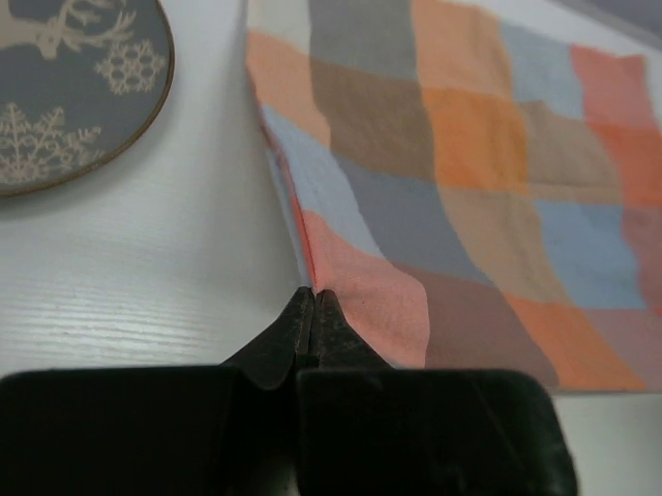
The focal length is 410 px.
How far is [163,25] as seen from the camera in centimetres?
26.8

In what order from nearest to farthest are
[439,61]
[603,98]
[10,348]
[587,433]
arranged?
[10,348] → [587,433] → [439,61] → [603,98]

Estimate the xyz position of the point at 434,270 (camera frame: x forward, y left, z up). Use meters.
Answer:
(0.290, -0.072, -0.012)

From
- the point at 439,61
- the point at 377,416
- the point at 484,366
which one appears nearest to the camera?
the point at 377,416

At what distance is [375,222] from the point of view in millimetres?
285

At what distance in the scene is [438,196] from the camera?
31.5cm

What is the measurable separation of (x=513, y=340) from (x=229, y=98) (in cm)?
26.9

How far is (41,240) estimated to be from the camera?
0.220 meters

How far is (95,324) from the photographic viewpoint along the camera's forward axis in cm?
21.7

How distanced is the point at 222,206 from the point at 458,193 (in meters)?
0.183

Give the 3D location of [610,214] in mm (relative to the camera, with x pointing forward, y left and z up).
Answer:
(377, -260, 37)

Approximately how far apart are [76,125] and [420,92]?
0.257 m

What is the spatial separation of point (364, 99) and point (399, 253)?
0.423ft

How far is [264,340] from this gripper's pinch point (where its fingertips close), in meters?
0.054

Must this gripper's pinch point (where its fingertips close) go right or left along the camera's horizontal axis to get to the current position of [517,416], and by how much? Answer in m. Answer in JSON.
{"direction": "right", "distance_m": 0.020}

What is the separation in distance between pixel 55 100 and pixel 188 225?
0.351 ft

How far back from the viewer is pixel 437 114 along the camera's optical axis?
0.340m

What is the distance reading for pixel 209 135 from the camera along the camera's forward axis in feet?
0.890

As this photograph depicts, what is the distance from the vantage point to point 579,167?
381mm

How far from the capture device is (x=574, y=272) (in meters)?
0.337

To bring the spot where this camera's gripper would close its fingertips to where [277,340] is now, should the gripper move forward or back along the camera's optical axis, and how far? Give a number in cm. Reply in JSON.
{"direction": "back", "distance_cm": 5.3}

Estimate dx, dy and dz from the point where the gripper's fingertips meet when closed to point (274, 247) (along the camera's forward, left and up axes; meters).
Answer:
(0.112, 0.032, 0.020)

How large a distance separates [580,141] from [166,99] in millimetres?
378

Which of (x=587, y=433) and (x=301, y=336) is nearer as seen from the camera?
(x=301, y=336)

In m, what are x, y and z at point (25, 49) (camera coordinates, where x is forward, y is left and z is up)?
(0.242, 0.186, 0.124)

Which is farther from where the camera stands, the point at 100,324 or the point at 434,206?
the point at 434,206

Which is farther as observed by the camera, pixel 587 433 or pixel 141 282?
pixel 587 433
